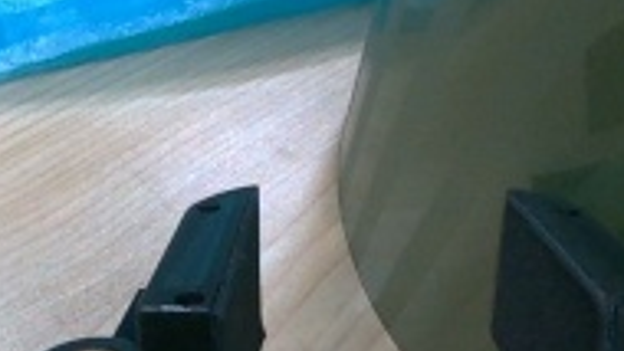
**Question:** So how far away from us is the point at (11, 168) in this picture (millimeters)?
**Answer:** 169

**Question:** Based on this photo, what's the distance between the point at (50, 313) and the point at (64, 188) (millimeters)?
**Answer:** 32

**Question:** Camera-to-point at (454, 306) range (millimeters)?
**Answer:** 136

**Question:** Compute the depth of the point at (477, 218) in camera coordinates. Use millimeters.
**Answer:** 115

